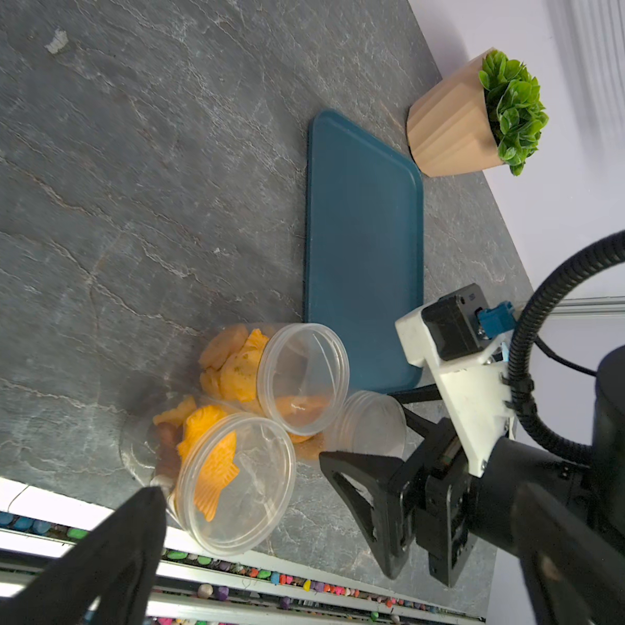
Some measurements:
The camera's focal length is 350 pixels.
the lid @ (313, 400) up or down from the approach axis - down
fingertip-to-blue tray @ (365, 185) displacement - 4.5 cm right / 1.8 cm up / 39.2 cm forward
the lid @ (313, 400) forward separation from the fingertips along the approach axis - 10.6 cm
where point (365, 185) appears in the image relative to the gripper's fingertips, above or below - above
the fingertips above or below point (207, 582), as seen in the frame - above
